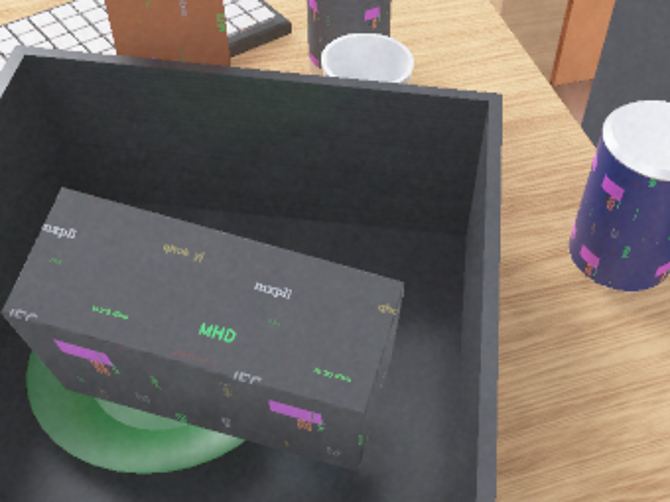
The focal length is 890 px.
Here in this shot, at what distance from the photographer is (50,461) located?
20.07 inches

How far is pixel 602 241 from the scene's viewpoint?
1.894 feet

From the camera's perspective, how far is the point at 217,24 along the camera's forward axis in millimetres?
587

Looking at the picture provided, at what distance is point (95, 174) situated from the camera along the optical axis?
639 millimetres

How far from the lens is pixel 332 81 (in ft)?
1.835

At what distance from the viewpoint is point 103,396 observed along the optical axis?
462 millimetres

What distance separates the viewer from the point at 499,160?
20.15 inches

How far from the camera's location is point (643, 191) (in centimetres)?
53.4
